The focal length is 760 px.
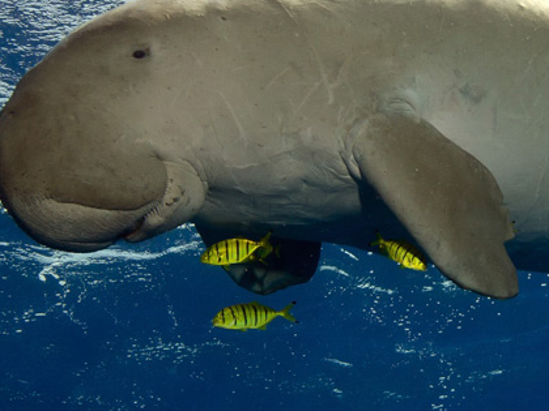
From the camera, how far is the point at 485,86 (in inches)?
79.7

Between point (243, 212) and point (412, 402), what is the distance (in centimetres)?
1758

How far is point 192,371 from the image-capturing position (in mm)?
16505

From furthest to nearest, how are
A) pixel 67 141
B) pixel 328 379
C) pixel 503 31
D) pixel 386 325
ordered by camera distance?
pixel 328 379, pixel 386 325, pixel 503 31, pixel 67 141

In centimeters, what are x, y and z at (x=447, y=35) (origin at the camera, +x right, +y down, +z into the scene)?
(48, -47, 203)

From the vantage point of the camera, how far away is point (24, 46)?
7.48 m

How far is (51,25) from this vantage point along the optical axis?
7164 millimetres

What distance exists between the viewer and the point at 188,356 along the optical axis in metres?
15.8

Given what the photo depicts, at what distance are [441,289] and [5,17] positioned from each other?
8.07 meters

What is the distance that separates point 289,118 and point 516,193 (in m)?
0.75

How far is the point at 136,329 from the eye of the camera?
14600 millimetres

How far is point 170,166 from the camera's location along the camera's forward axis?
6.25 feet

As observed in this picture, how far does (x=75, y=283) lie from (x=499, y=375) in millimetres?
9841

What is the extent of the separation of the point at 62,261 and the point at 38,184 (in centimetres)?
1042

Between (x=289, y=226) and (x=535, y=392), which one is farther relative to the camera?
(x=535, y=392)

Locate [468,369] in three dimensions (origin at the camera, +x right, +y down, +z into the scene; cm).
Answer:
(442, 375, 1681)

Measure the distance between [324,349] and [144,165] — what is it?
1408cm

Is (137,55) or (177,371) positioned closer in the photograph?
(137,55)

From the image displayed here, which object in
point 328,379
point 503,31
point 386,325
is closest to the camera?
point 503,31

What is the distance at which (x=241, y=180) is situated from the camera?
2056 millimetres

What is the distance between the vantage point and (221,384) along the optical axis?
17.2 m

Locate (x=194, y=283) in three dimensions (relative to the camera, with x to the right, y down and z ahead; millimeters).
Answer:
(-1214, 1254, 12643)
